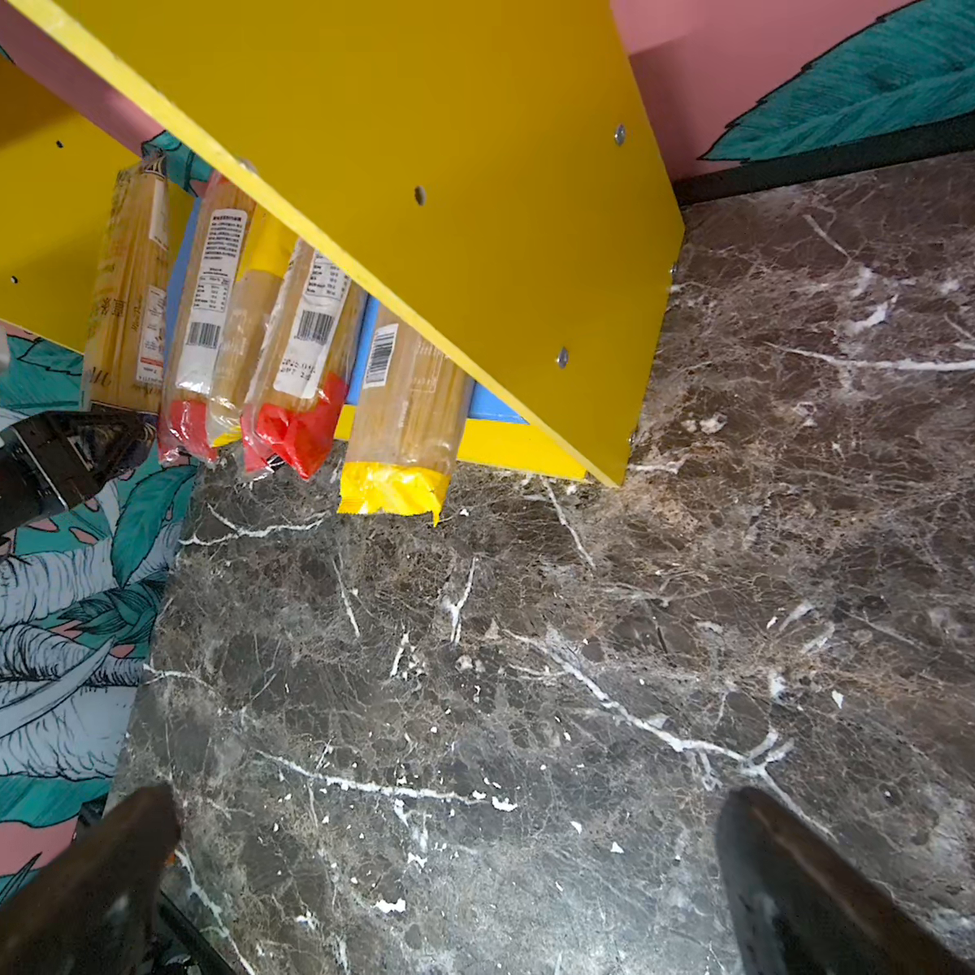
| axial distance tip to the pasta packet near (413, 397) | 24.6 centimetres |
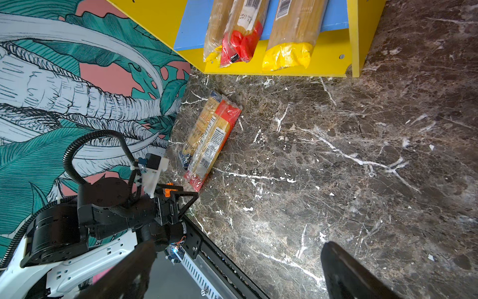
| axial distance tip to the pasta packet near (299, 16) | 24.9 centimetres |
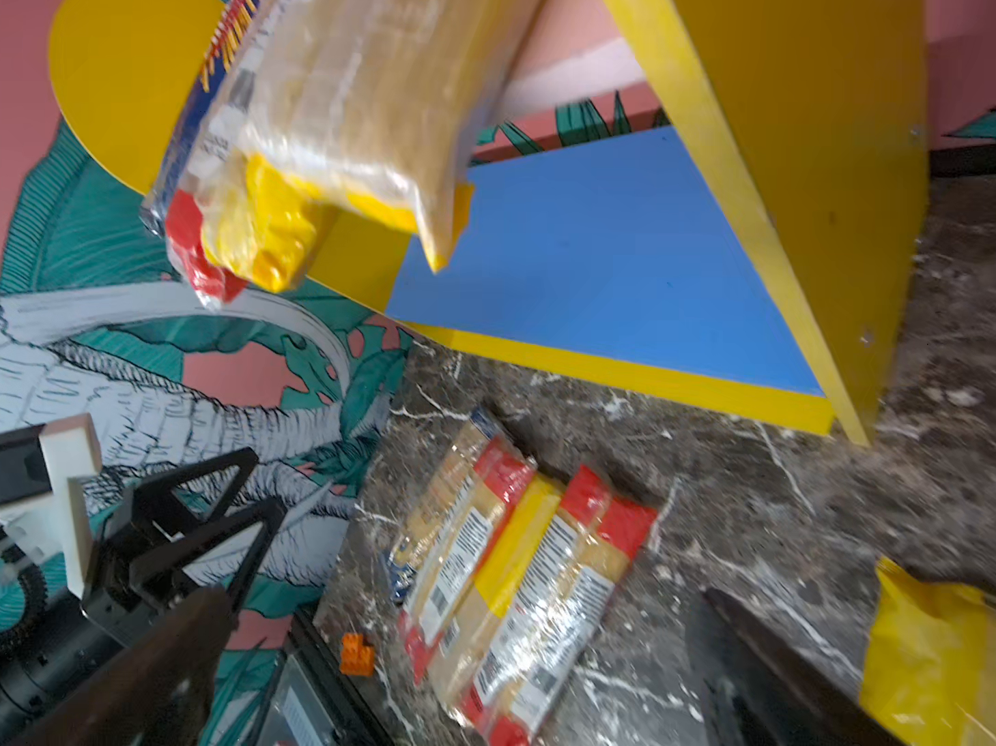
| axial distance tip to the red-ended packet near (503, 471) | 35.6 centimetres |
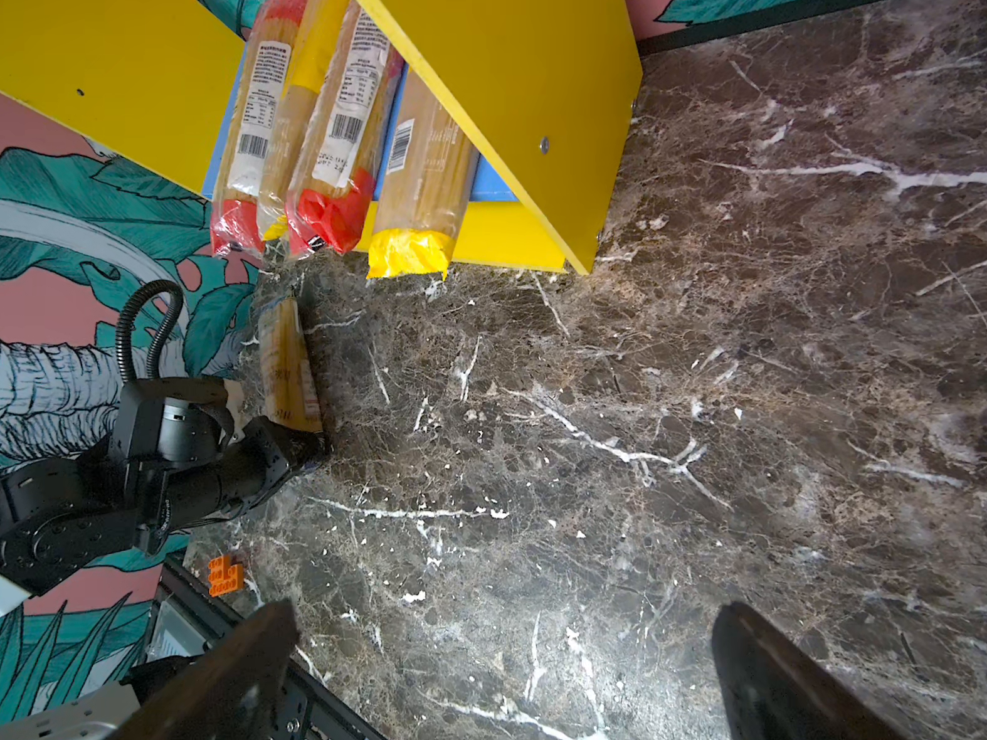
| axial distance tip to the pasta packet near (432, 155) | 28.0 centimetres |
